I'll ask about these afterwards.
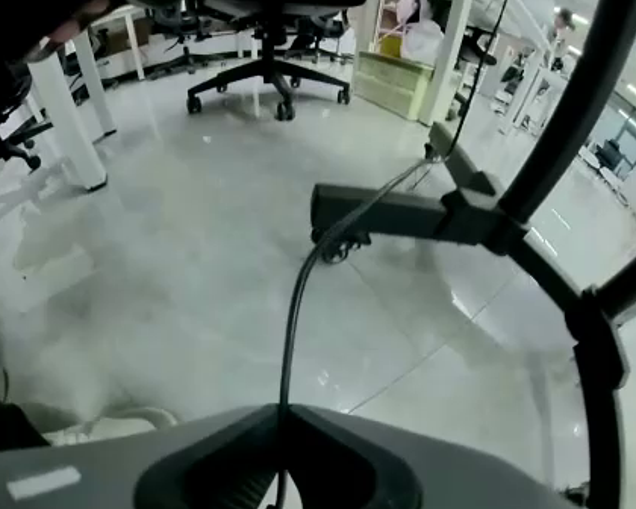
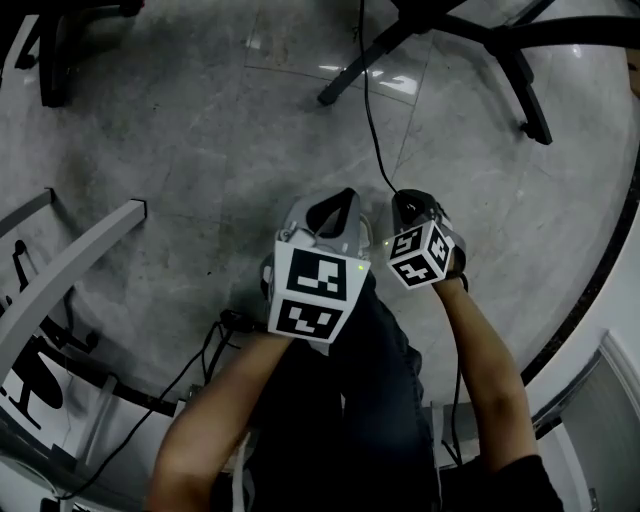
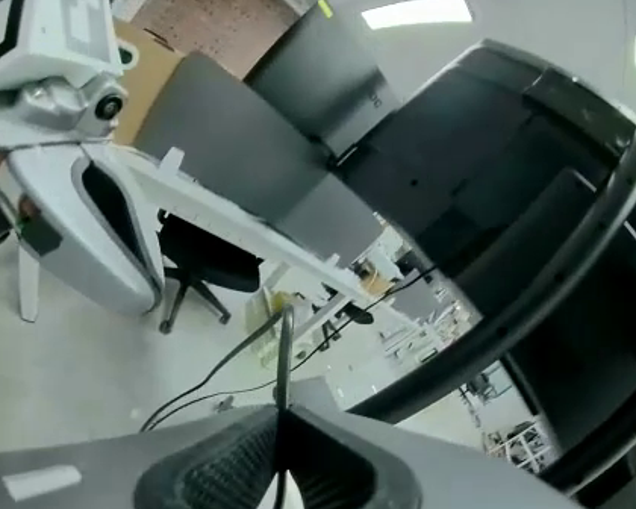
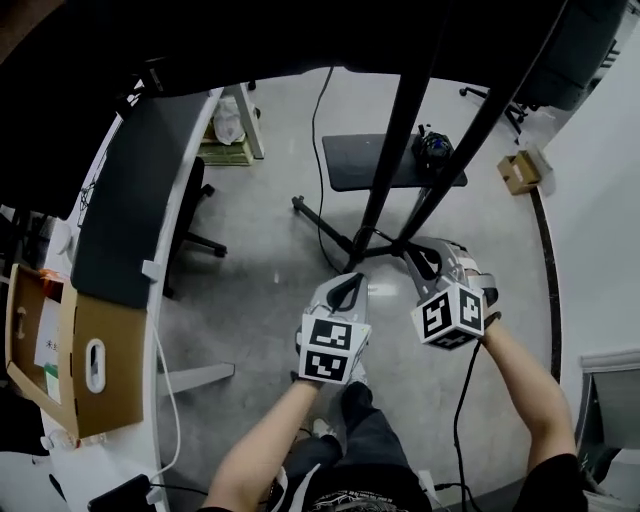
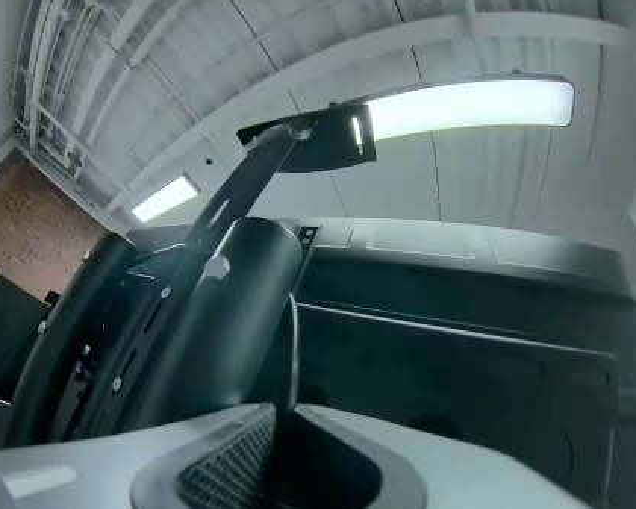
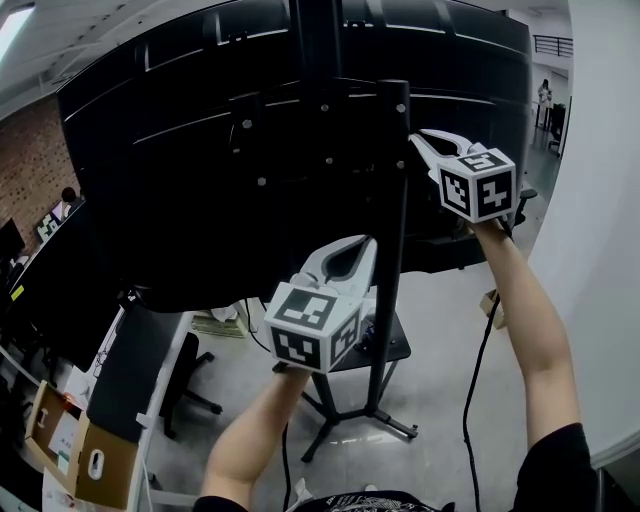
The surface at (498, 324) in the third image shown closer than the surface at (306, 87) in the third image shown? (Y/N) Y
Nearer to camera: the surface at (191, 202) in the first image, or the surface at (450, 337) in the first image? surface at (450, 337) in the first image
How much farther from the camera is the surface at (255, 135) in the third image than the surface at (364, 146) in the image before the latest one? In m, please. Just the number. 0.103
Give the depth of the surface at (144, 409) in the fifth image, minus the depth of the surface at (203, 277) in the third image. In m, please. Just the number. -0.752
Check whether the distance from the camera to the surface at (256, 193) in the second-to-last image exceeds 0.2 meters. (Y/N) Y
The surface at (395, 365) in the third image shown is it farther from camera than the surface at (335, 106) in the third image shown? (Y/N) Y
